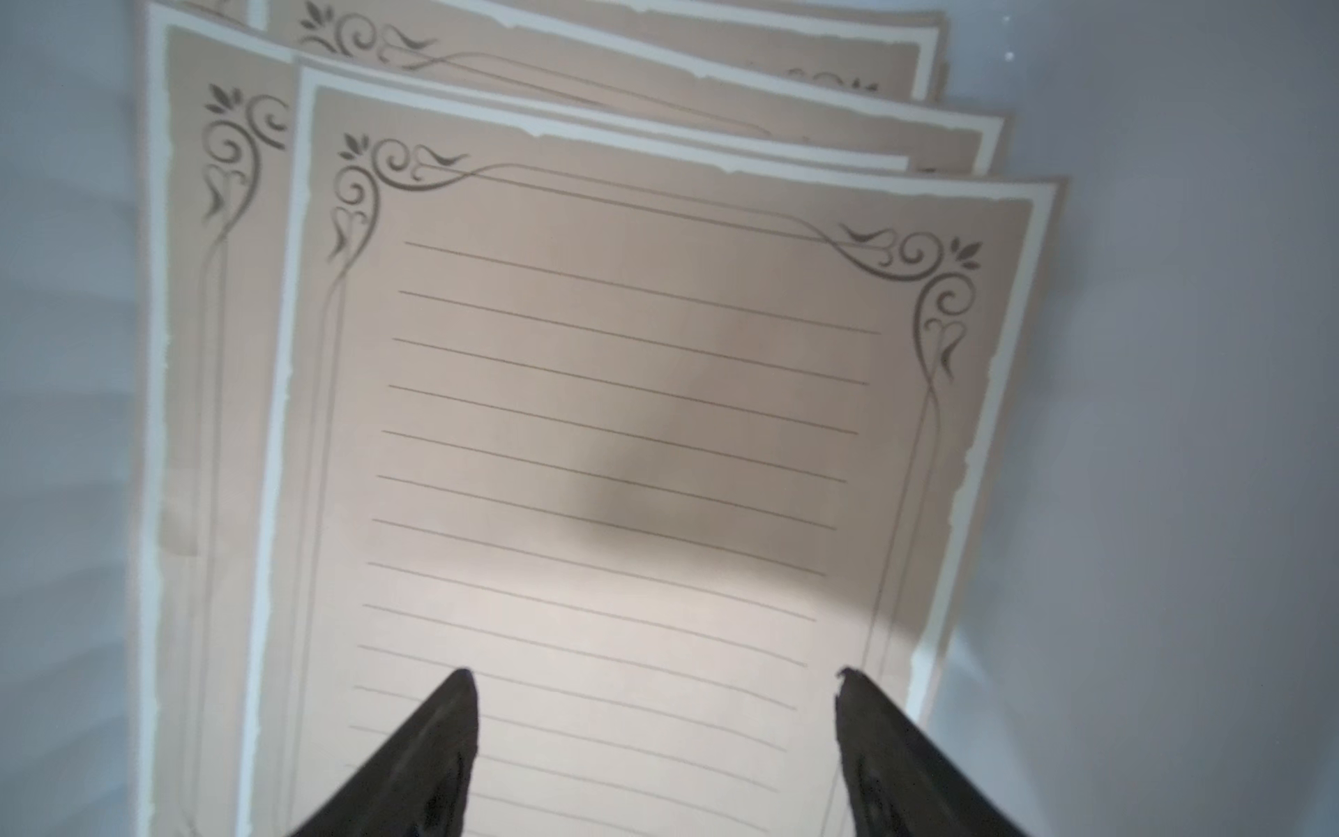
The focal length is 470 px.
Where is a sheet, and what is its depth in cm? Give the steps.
Location: (634, 420)
Opposite edges: (270, 449), (965, 556)
Span in pixels = sqrt((965 - 270)^2 + (556 - 449)^2) = 703 px
Actual span: about 19.1 cm
Distance = focal length * actual span / span in pixels = 470 * 19.1 / 703 = 12.8 cm
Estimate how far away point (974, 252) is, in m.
0.12
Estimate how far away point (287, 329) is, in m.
0.13
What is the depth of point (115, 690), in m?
0.13
